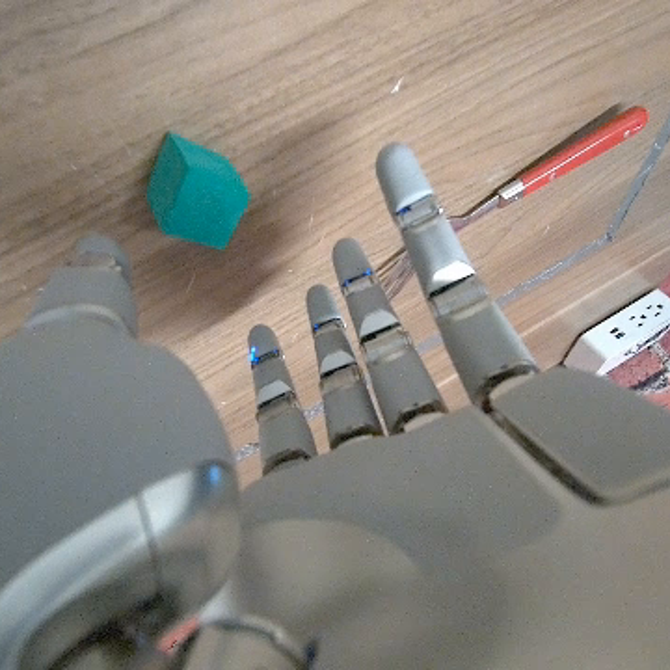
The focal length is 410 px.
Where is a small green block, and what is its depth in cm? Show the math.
Pixel: (196, 185)
Endpoints: (151, 175), (240, 215)
Size in pixels = sqrt((240 - 151)^2 + (215 - 175)^2) = 98 px
Real size: about 3.5 cm
Distance = focal length * real size / size in pixels = 410 * 3.5 / 98 = 14.6 cm
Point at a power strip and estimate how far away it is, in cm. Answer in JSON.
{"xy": [639, 324], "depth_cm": 55.5}
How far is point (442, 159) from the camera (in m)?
0.228
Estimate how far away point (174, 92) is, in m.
0.145
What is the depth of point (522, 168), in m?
0.266
